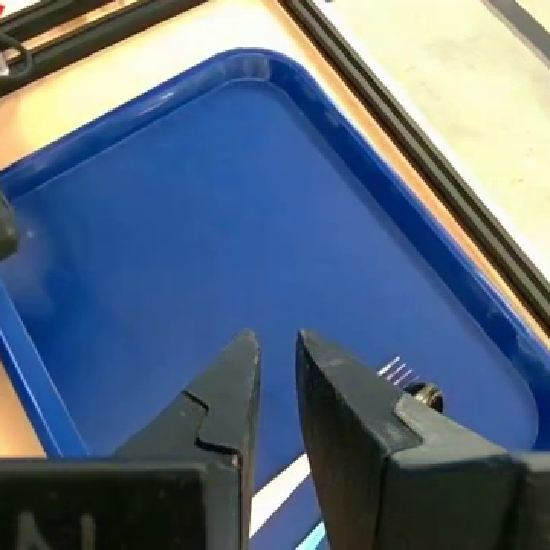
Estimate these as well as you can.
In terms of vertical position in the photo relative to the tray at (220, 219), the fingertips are further down.
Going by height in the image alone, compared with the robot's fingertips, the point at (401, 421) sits lower.
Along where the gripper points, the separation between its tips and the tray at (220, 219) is 14.0in.
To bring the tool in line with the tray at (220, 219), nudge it left.
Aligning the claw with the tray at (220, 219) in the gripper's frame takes 1.2in to the left and 2.3in down.
